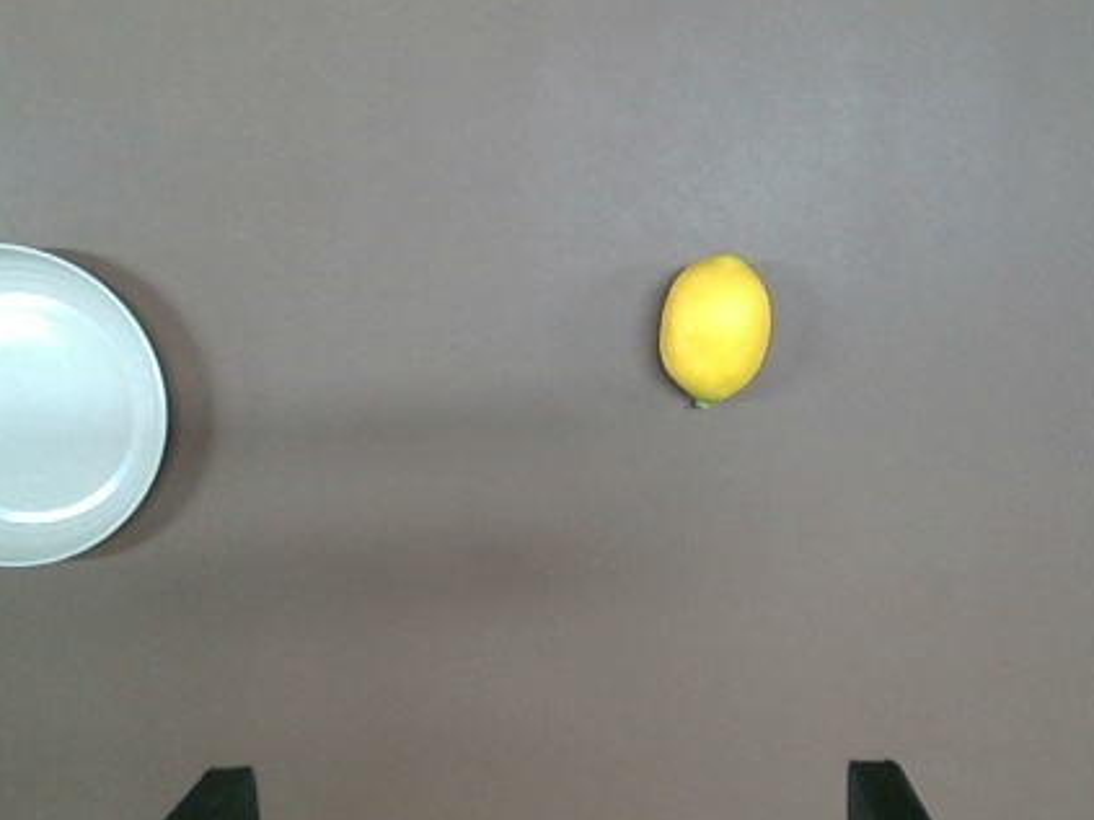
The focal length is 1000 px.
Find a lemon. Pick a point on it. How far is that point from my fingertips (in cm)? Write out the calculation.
Where the fingertips would meet: at (555, 777), depth ≈ 16.4 cm
Lemon: at (715, 311), depth ≈ 56.7 cm
Forward = object depth - fingertip depth = 56.7 - 16.4 = 40.3 cm
Right of the fingertips ≈ 6.4 cm
Down from the fingertips ≈ -11.7 cm
Total distance = √(forward² + right² + down²) = √(40.3² + 6.4² + (-11.7)²) = 42.4 cm
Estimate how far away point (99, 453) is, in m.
0.623
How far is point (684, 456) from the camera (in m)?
0.641
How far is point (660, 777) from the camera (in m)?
0.671
